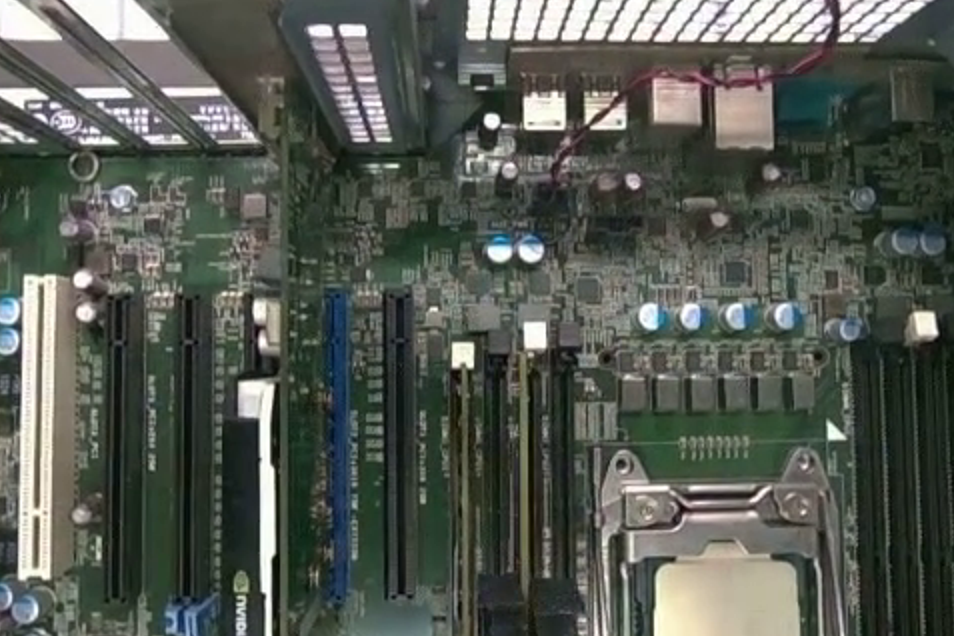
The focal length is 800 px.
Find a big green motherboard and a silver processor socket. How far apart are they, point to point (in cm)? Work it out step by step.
Big green motherboard: at (699, 249), depth ≈ 24.6 cm
Silver processor socket: at (721, 607), depth ≈ 23.2 cm
Difference across the image ≈ 10.6 cm
Depth difference = 24.6 − 23.2 = 1.4 cm
Total distance = √(difference across the image² + depth difference²) = √(10.6² + 1.4²) = 10.7 cm
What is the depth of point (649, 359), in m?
0.24
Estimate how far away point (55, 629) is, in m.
0.23
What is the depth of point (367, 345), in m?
0.24
